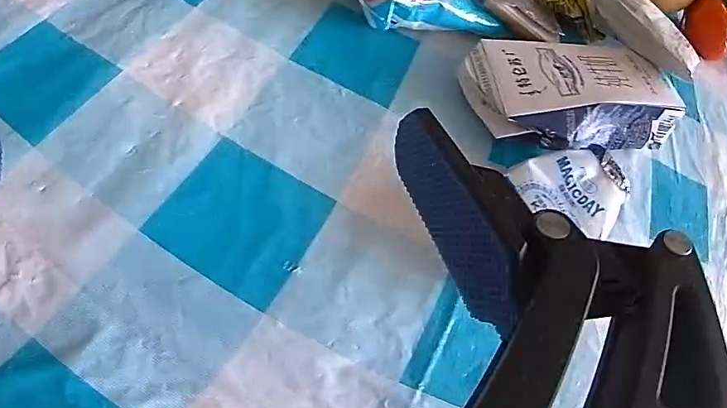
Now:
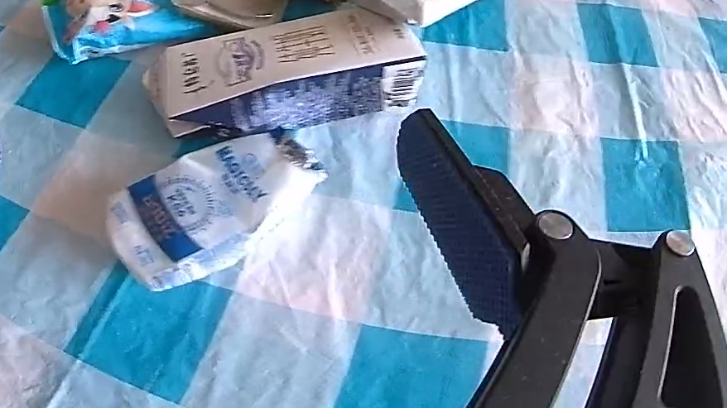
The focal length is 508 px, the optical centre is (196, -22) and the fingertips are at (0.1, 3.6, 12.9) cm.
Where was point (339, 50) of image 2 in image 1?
[635, 85]
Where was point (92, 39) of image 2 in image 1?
[406, 7]
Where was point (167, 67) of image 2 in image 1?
[492, 61]
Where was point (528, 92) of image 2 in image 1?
[714, 160]
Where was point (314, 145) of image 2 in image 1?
[622, 168]
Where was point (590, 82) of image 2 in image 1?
out of view
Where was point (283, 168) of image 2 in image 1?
[608, 186]
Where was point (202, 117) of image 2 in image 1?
[538, 121]
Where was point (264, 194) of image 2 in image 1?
[602, 209]
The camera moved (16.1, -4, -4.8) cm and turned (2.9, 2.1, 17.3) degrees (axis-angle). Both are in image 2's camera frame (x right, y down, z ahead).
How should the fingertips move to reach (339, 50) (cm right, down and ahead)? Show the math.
Match in image 1: (635, 85)
Lens distortion: too large to triangulate
Depth by eye ~ 24.4 cm
Right of the camera ~ 7.1 cm
Down from the camera ~ 3.6 cm
Offset = (right, down, depth) - fingertips = (7.1, 3.6, 24.4) - (0.1, 3.6, 12.9) = (7.0, 0.0, 11.5) cm
Is that point where the fingertips would close? no
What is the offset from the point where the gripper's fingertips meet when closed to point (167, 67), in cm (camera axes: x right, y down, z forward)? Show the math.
Match in image 1: (492, 61)
Lens distortion: too large to triangulate
Depth by eye ~ 27.1 cm
Right of the camera = (x - centre x) * depth / focal length = (167 - 196) * 27.1 / 508 = -1.5 cm
Down from the camera = (y - centre y) * depth / focal length = (67 - (-22)) * 27.1 / 508 = 4.7 cm
Offset = (right, down, depth) - fingertips = (-1.5, 4.7, 27.1) - (0.1, 3.6, 12.9) = (-1.6, 1.1, 14.2) cm
Is that point where the fingertips would close? no
